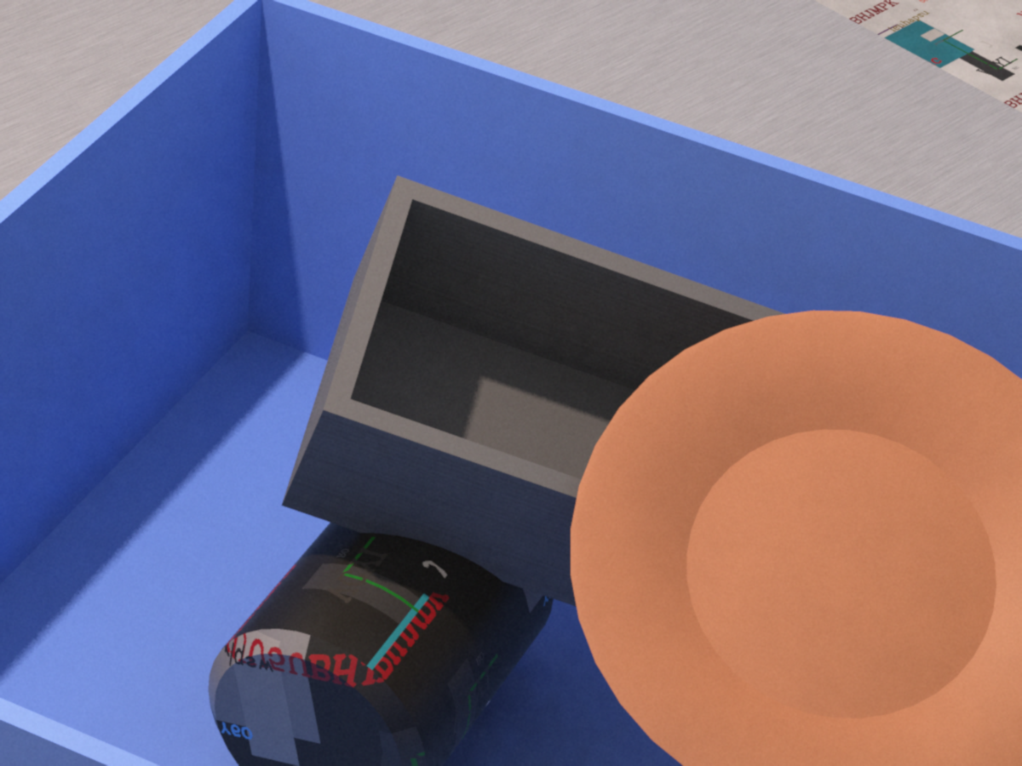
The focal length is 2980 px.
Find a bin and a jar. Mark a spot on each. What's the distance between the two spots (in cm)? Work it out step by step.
Bin: pixel (488, 374), depth ≈ 110.9 cm
Jar: pixel (370, 655), depth ≈ 101.5 cm
Difference in the image plane ≈ 10.4 cm
Depth difference = 110.9 - 101.5 = 9.4 cm
Straight-line distance = √(difference in the image plane² + depth difference²) = √(10.4² + 9.4²) = 14.0 cm
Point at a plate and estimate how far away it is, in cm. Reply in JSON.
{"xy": [812, 548], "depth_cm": 101.2}
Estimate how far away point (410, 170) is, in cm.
120.0
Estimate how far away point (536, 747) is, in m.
1.104
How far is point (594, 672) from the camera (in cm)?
113.9
